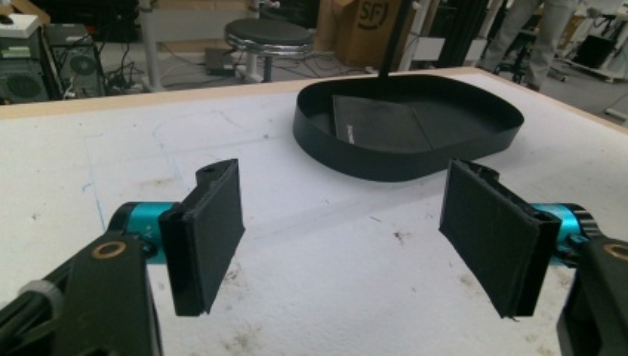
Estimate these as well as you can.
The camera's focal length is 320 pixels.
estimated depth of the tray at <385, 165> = 10.6 inches
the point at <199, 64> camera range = 84.8 inches
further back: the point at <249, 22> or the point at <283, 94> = the point at <249, 22>
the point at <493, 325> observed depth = 7.2 inches
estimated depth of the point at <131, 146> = 10.4 inches
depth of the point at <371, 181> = 10.9 inches
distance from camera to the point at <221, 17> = 65.8 inches
